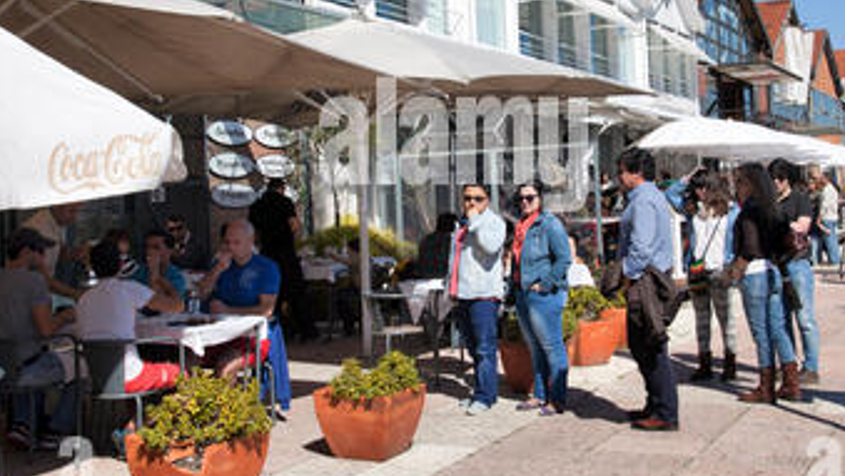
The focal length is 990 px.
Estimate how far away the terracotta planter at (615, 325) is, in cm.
927.7
